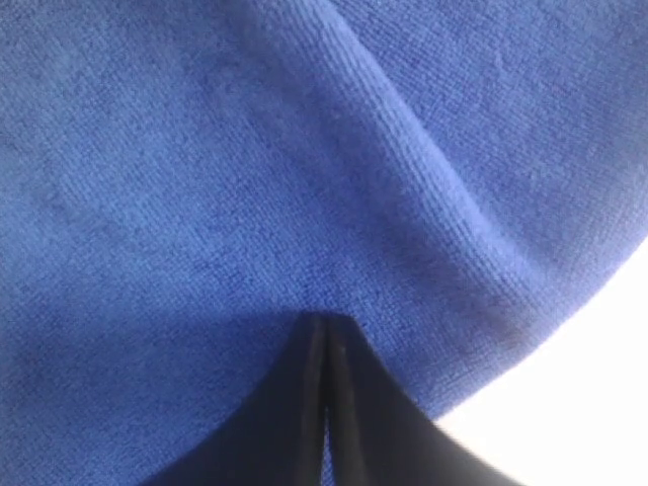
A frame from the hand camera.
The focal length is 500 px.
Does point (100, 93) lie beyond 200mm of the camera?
nope

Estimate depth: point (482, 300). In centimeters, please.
About 10.8cm from the camera.

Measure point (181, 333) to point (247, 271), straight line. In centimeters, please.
Roughly 1.9cm in a straight line.

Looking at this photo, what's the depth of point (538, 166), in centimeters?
It's 10.8cm away.

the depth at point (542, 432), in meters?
I'd estimate 0.137m.

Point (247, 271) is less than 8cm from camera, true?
nope

